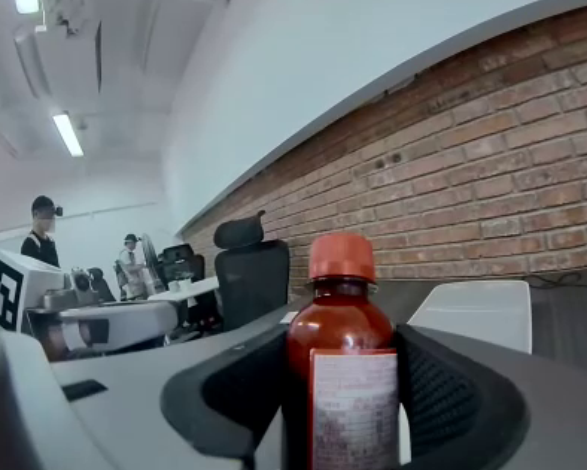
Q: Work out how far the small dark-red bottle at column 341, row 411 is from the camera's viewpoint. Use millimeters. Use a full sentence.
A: Seen from the camera, the small dark-red bottle at column 341, row 411 lies at a depth of 72 millimeters.
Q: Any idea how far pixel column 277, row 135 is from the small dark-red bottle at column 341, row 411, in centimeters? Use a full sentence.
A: Measured in 3D, the distance from pixel column 277, row 135 to the small dark-red bottle at column 341, row 411 is 107.1 centimeters.
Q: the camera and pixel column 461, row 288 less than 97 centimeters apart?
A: yes
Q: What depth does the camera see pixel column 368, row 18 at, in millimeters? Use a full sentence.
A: Along the camera's viewing axis, pixel column 368, row 18 is 500 millimeters out.
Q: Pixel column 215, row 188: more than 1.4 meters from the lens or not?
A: yes
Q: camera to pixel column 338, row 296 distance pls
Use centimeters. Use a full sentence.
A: Looking through the camera, pixel column 338, row 296 is about 8.8 centimeters away.
